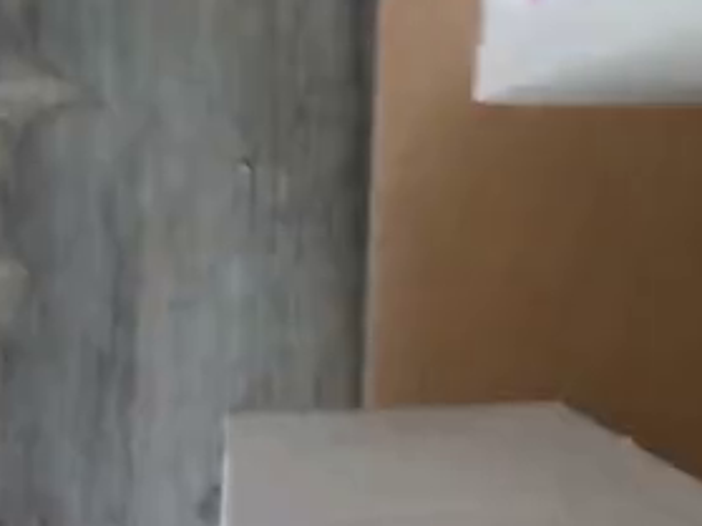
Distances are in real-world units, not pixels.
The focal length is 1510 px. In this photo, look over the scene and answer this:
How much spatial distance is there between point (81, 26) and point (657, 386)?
16.3 cm

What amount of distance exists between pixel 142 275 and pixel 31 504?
65 millimetres

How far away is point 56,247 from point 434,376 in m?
0.112

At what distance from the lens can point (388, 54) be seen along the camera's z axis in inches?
12.32

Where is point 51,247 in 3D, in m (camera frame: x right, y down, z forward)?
(-0.075, -0.004, 0.375)

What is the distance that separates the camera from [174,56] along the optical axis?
0.376 meters

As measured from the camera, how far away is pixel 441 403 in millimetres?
316

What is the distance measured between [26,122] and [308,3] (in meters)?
0.076

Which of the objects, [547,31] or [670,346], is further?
[670,346]

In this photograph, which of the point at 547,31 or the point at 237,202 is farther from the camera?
the point at 237,202

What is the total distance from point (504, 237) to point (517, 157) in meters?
0.017

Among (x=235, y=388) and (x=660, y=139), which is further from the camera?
(x=235, y=388)

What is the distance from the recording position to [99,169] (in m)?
0.375

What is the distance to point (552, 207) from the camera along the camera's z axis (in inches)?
12.42

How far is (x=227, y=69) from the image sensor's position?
378mm

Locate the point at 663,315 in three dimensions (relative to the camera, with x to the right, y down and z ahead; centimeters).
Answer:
(6.3, 1.1, 31.8)

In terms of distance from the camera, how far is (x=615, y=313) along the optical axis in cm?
31.7

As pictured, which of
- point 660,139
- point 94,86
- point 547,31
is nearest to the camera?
point 547,31

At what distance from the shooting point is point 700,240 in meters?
0.317

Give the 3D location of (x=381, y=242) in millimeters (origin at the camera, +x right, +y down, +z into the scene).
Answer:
(6, -4, 314)

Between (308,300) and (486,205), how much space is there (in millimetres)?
82

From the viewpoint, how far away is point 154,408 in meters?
0.380

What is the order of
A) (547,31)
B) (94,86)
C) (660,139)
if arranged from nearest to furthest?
(547,31) → (660,139) → (94,86)
